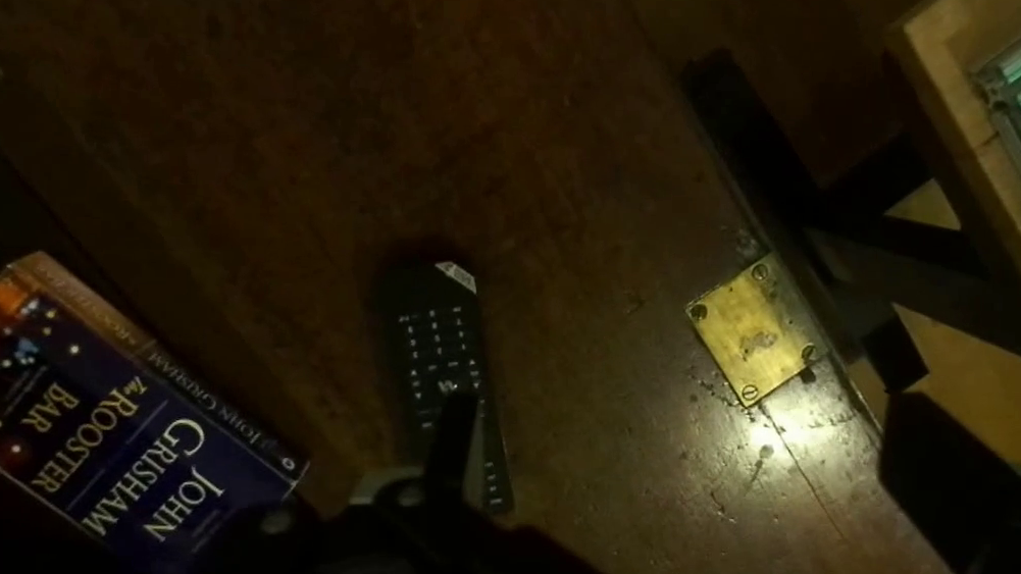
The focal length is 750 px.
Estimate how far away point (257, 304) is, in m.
0.440
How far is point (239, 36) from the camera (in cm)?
40.9
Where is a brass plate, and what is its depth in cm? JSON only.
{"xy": [756, 332], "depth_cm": 47.3}
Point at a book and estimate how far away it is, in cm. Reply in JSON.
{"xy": [108, 422], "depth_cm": 41.7}
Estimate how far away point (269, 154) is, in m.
0.423
